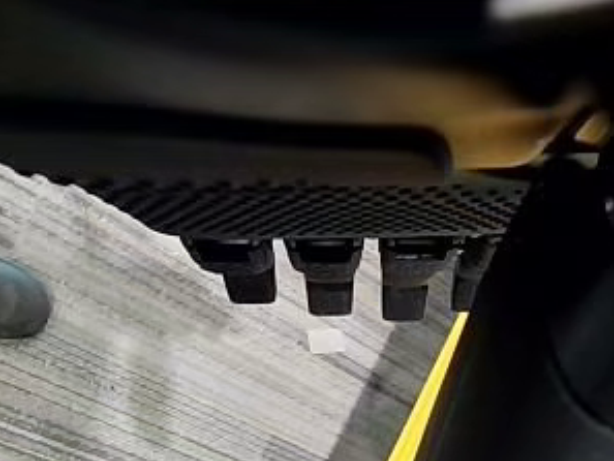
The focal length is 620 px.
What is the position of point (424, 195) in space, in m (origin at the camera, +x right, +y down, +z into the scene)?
(0.016, -0.005, 0.087)

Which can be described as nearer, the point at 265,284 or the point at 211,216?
the point at 211,216

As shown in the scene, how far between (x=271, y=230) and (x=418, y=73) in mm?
58

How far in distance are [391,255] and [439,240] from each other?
0.02 meters

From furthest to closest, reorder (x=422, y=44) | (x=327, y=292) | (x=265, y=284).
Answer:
(x=327, y=292) > (x=265, y=284) > (x=422, y=44)

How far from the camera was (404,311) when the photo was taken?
20.6cm

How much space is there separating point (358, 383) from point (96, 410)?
27.1 cm

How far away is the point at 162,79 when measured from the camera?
60 millimetres

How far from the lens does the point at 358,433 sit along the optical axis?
67.5 cm

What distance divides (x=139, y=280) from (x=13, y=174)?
129mm

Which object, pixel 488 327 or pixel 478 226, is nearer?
pixel 488 327

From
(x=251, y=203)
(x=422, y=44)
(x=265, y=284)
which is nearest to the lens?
(x=422, y=44)

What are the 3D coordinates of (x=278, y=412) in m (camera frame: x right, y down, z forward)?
(-0.031, 0.190, 0.641)

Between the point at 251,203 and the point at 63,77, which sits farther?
the point at 251,203

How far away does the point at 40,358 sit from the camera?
0.56 meters

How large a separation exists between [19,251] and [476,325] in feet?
1.84

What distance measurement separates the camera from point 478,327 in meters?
0.07

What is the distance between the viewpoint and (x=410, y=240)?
0.14 m

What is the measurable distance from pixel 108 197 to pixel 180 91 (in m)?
0.04

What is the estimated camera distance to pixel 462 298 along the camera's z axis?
185 millimetres

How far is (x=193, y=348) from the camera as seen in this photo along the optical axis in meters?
0.61

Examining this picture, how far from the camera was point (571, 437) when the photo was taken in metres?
0.06

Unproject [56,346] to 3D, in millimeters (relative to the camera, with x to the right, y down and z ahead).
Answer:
(-219, 104, 568)
